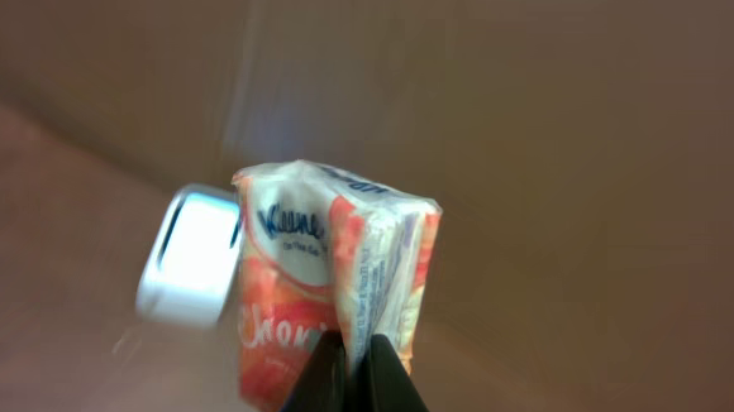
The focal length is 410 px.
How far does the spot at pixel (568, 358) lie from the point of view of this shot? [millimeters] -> 544
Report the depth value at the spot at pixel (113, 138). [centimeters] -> 53.8
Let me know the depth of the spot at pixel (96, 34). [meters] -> 0.429
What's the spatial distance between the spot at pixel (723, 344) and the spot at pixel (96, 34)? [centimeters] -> 75.0
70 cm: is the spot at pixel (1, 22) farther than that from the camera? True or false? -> false
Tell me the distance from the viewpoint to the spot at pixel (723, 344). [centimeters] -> 44.5
